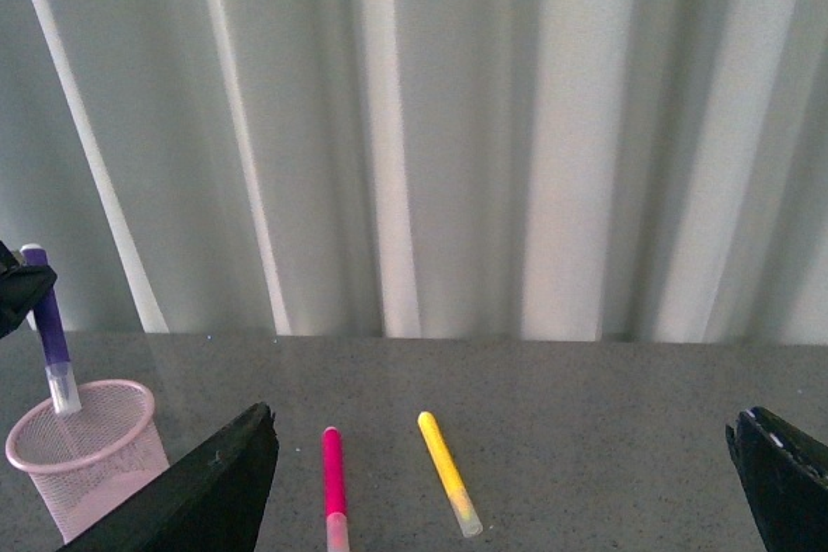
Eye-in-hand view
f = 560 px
The correct sideways move for the gripper to avoid the pink pen at column 331, row 444 is to the right.
From the camera's view, relative to the purple pen at column 61, row 378, the pink pen at column 331, row 444 is on the right.
